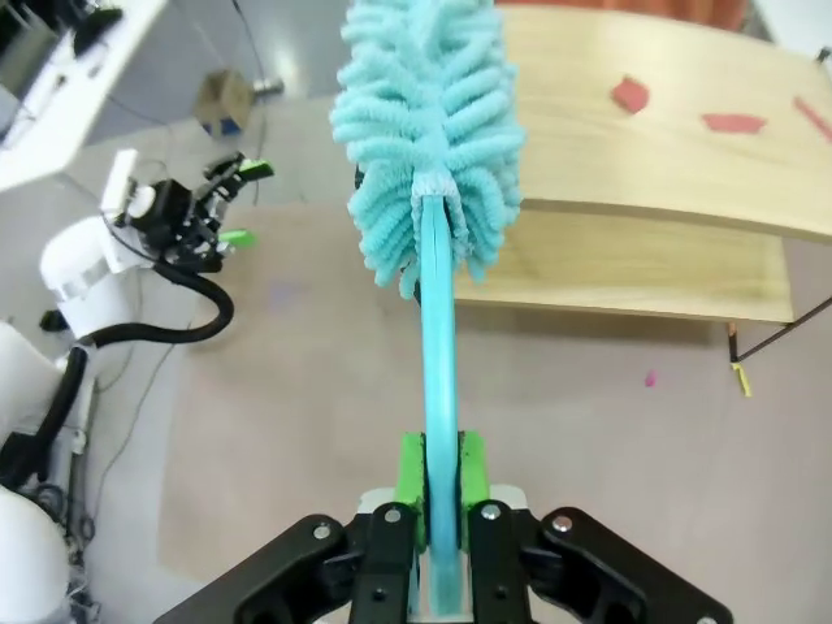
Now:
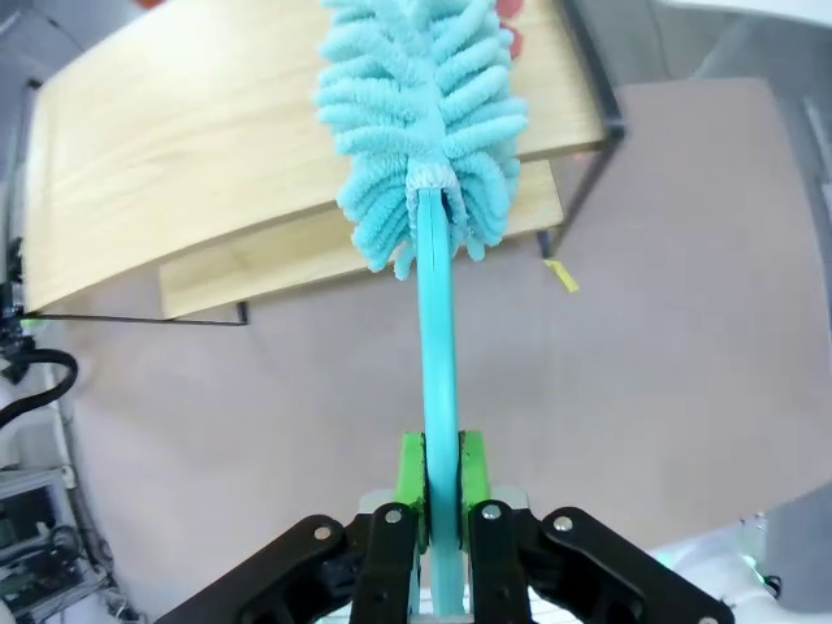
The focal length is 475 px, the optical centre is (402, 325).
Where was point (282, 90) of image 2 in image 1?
[727, 93]
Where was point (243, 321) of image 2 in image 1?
hidden
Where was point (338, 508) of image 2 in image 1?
hidden
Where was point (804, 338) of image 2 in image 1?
out of view
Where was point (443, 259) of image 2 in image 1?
moved
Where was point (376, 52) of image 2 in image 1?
moved
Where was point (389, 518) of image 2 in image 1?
on the gripper
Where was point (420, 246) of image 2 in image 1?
moved
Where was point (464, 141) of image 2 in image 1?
moved
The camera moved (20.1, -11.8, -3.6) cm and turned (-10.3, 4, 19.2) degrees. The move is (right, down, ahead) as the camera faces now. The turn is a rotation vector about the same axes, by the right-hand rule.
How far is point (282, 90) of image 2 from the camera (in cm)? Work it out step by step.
Same point in image 1: (727, 93)
Lens distortion: too large to triangulate
Depth by eye ≈ 24.7 cm
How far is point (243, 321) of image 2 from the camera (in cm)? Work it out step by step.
Same point in image 1: hidden, so can't triangulate
Depth by eye ≈ 63.5 cm
